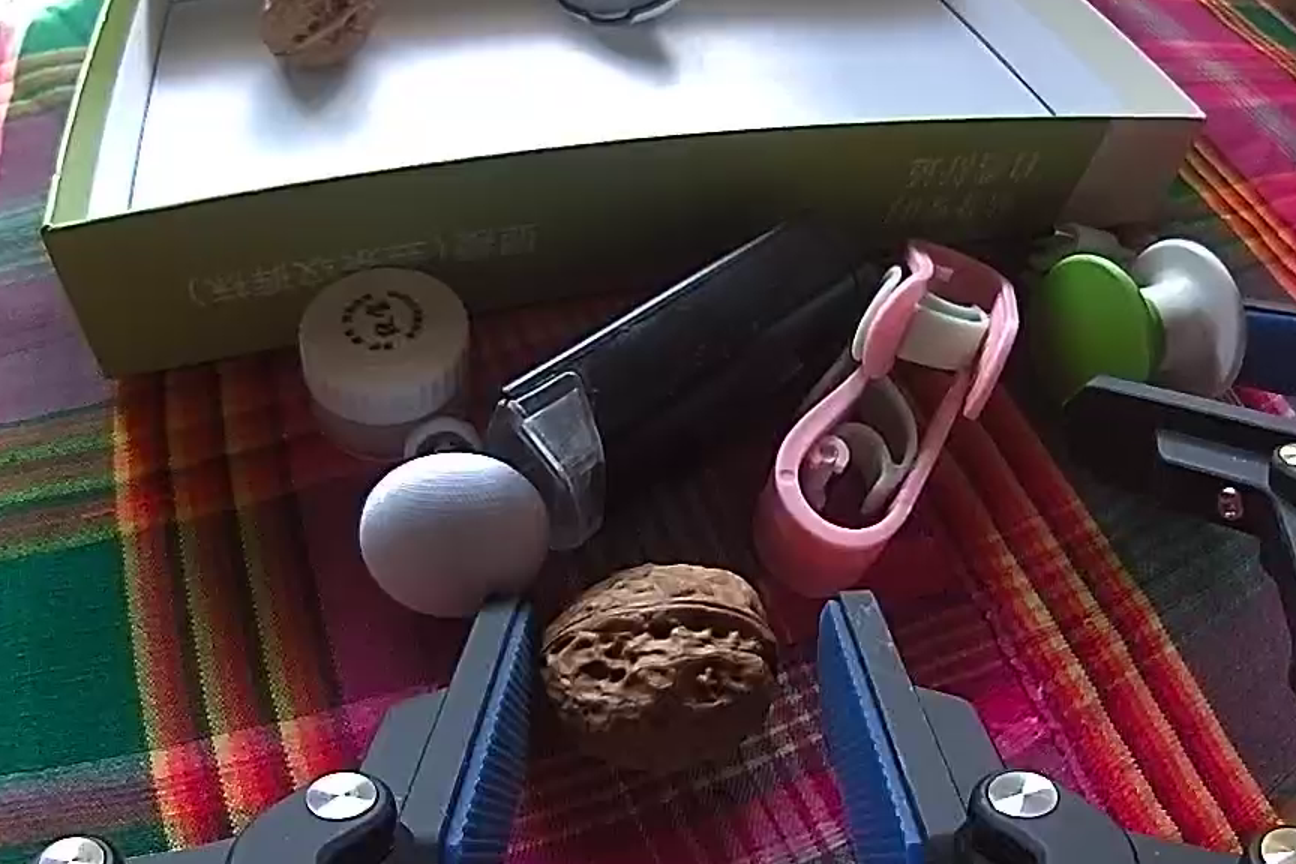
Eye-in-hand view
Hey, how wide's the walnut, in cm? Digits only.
3
